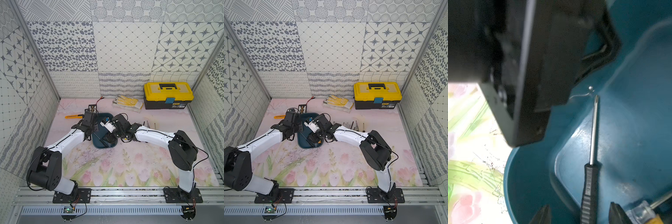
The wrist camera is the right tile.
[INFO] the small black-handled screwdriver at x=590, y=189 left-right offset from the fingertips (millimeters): 13 to the right
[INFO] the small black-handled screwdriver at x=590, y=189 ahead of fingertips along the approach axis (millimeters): 54
